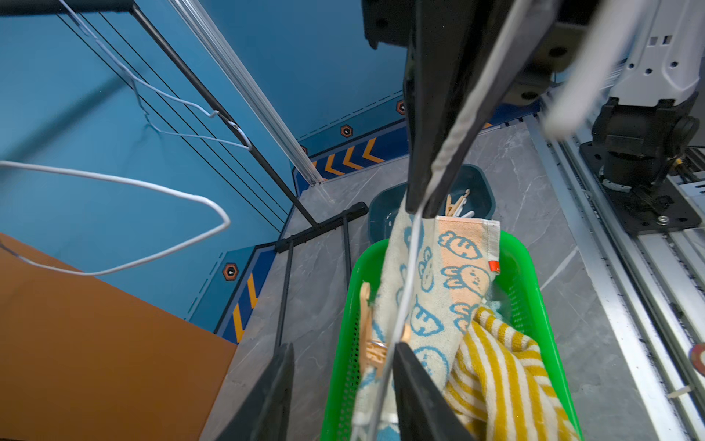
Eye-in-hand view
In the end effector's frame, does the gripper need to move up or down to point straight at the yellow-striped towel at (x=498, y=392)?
Shift down.

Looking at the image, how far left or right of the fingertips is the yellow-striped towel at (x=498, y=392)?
Roughly 140 millimetres to the right.

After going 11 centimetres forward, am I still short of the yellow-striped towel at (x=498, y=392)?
no

